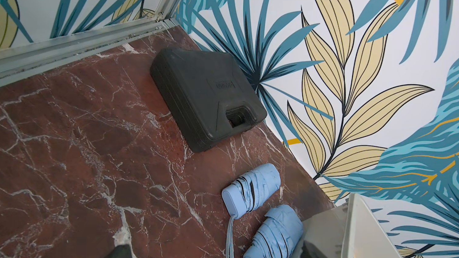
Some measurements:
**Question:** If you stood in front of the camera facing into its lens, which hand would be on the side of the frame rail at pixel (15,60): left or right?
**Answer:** Right

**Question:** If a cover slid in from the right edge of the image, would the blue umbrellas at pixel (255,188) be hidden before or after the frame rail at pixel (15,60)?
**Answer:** Before

